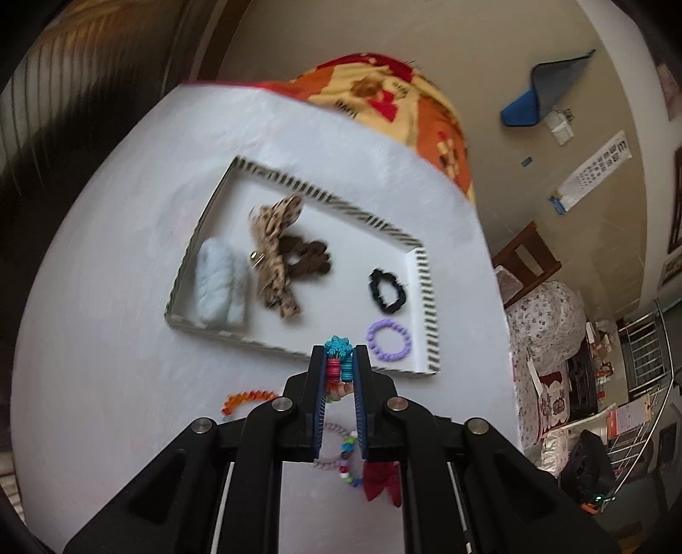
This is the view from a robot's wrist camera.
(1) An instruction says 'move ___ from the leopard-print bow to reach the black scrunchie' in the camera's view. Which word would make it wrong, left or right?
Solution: Left
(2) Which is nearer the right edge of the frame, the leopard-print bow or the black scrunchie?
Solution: The black scrunchie
